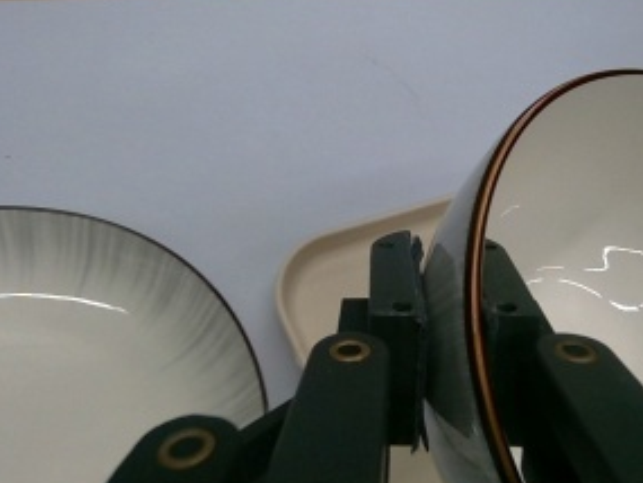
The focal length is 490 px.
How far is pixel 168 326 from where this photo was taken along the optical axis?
192 millimetres

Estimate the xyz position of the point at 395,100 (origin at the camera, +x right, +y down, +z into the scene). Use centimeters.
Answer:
(4.9, -9.2, 31.7)

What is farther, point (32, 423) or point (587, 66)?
point (587, 66)

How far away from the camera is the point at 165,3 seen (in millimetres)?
340

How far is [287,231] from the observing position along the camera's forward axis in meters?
0.243

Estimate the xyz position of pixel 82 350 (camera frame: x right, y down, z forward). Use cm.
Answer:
(-8.7, 4.0, 19.1)

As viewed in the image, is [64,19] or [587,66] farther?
[587,66]

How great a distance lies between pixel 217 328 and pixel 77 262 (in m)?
0.062

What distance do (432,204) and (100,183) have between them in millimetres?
161

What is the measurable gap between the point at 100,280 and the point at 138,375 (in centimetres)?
4.0

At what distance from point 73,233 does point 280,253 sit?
84mm

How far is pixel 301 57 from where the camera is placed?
12.93 inches

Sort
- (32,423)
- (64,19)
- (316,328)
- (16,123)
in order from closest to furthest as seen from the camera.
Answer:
(32,423)
(316,328)
(16,123)
(64,19)

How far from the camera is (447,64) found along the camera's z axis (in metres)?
0.352

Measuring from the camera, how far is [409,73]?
337 millimetres

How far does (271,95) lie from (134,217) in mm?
115

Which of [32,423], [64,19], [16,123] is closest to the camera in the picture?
[32,423]

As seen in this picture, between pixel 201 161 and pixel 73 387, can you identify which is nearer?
pixel 73 387

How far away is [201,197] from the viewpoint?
0.814 feet

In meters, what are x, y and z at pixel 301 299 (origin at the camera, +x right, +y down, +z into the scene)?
(-0.008, 0.025, 0.219)

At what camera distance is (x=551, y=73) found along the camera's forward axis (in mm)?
369

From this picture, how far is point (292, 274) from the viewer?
221 mm

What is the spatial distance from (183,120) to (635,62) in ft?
1.265
